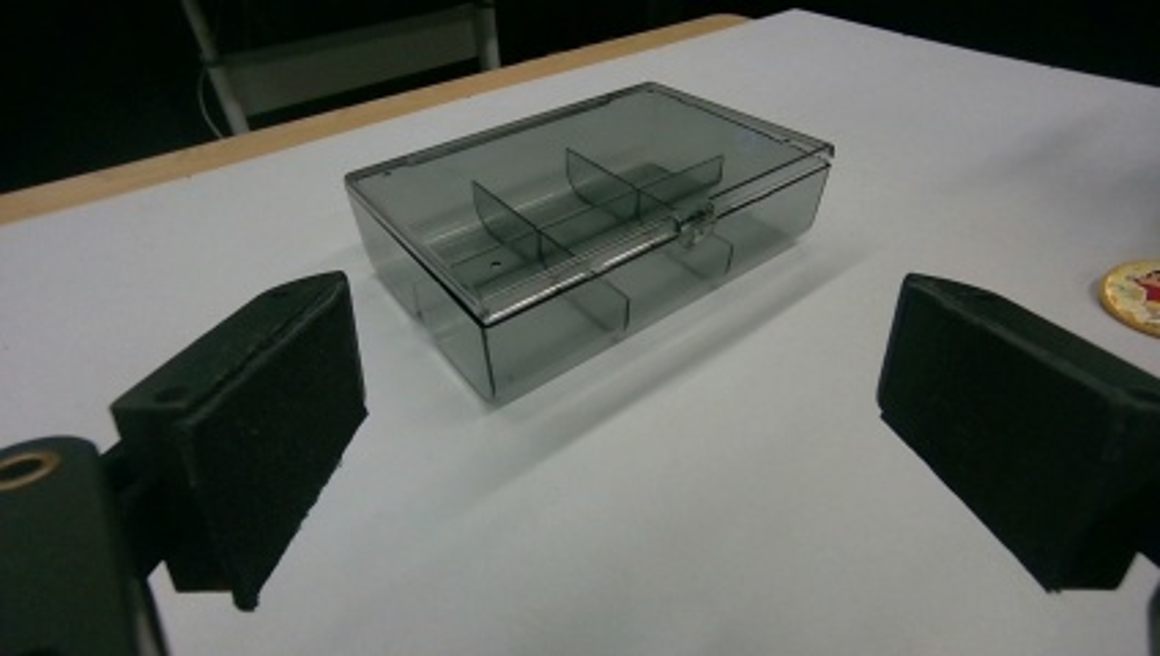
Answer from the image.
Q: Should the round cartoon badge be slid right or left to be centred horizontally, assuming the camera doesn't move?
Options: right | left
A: left
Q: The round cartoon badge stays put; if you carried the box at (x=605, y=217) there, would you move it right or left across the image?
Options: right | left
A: right
